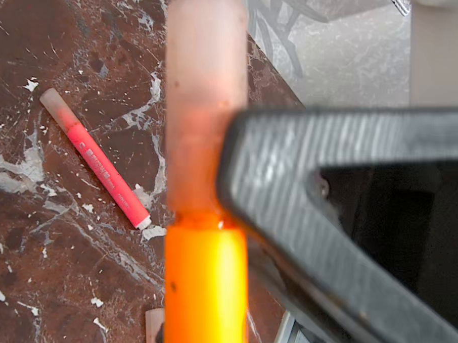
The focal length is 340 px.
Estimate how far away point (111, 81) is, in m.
0.35
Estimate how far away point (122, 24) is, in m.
0.40
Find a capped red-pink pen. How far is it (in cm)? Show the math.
Pixel: (96, 163)
Endpoints: (45, 92), (146, 226)
Span in the image = sqrt((146 - 45)**2 + (226 - 92)**2) = 168 px
Actual span ~ 13.4 cm
Distance = focal length * actual span / span in the image = 340 * 13.4 / 168 = 27.1 cm
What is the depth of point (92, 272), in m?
0.25
